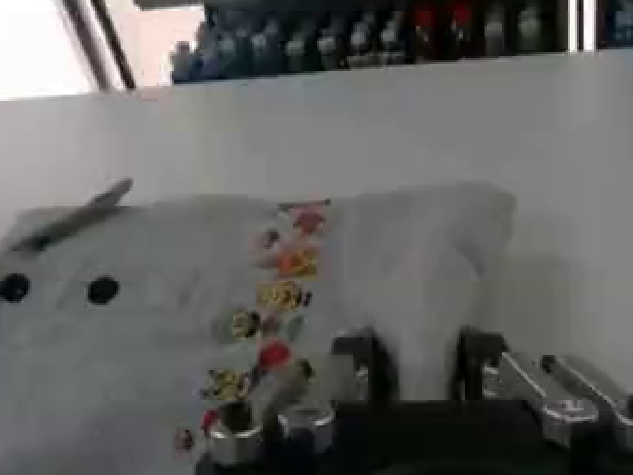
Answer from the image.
pixel (592, 309) depth estimate ... 25.1 centimeters
pixel (372, 115) depth estimate ... 45.4 centimeters
pixel (499, 47) depth estimate ... 119.3 centimeters
pixel (385, 96) depth estimate ... 47.9 centimeters
pixel (292, 311) depth estimate ... 26.6 centimeters
pixel (327, 255) depth estimate ... 28.3 centimeters
camera depth of pixel (546, 320) ... 25.2 centimeters
